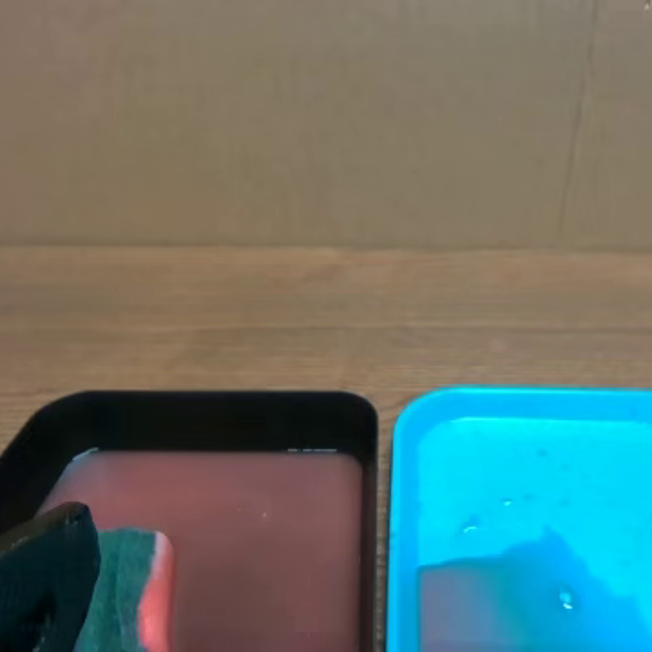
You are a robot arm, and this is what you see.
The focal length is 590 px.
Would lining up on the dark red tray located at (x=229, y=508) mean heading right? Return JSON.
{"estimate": false}
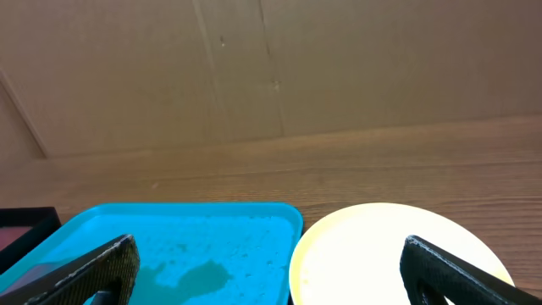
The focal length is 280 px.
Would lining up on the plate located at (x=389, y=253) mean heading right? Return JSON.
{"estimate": true}
